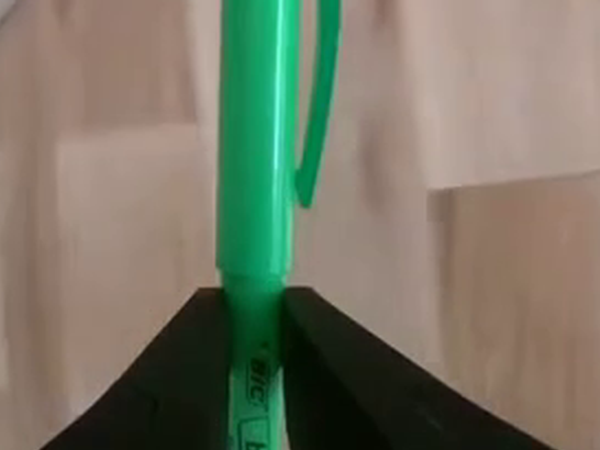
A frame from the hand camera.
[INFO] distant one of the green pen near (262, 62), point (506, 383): point (506, 383)
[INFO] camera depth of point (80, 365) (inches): 5.5
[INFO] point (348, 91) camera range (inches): 5.8
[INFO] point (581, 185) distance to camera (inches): 6.1
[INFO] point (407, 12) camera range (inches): 5.8
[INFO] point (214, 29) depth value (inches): 5.6
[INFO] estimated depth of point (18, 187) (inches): 5.4
